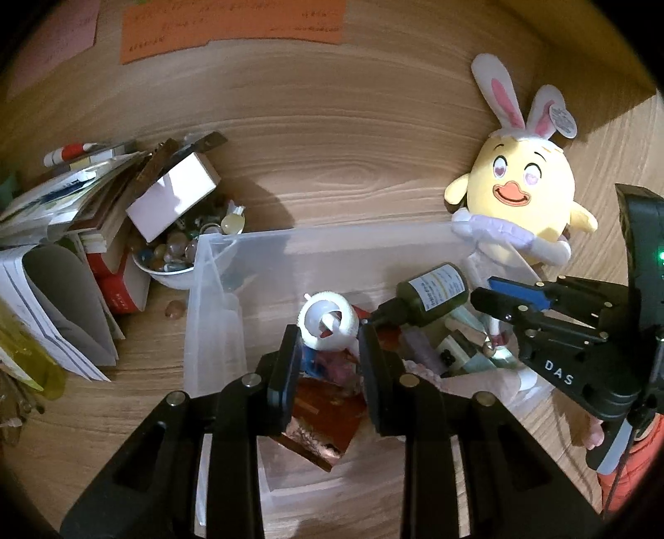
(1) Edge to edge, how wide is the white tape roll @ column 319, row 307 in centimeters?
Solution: To grasp the white tape roll @ column 319, row 307, the gripper must open about 4.0 cm.
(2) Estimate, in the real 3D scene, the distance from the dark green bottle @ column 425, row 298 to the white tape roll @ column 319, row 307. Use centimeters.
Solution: The distance separating the dark green bottle @ column 425, row 298 and the white tape roll @ column 319, row 307 is roughly 8.0 cm.
